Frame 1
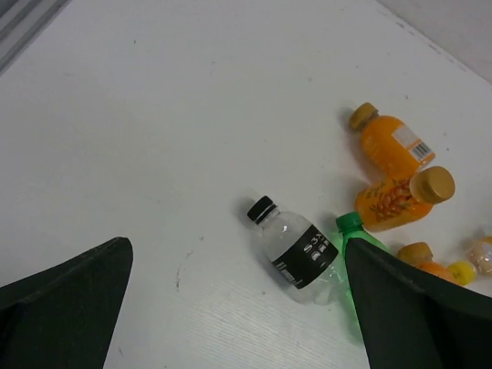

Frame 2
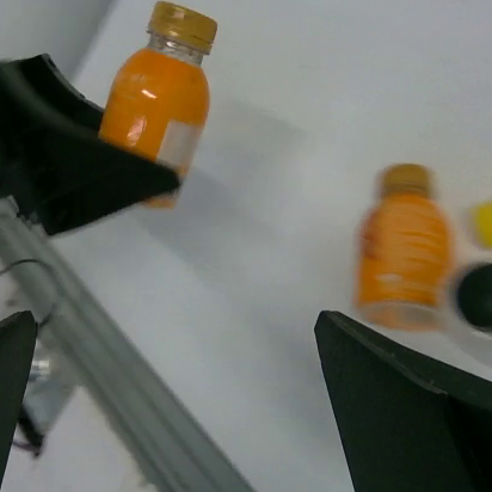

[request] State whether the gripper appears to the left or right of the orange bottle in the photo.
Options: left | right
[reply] right
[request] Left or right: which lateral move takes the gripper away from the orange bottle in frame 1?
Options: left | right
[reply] left
